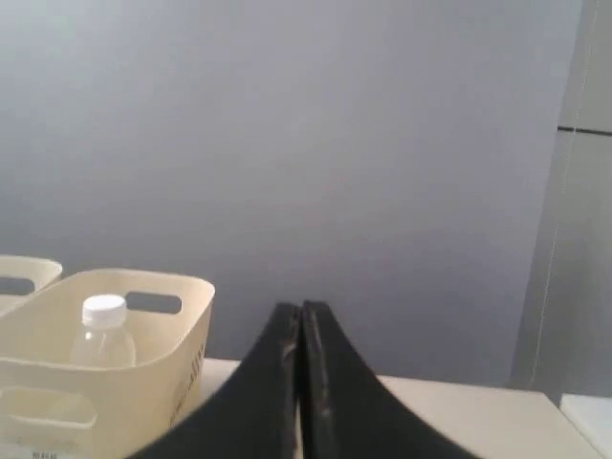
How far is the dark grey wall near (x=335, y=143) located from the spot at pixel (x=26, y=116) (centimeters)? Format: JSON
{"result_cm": 55.6}

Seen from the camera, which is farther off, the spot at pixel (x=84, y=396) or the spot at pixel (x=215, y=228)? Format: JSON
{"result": "spot at pixel (x=215, y=228)"}

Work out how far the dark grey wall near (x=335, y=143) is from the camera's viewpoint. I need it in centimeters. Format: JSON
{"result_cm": 84.0}

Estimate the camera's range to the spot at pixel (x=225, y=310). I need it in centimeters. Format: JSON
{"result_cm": 90.4}

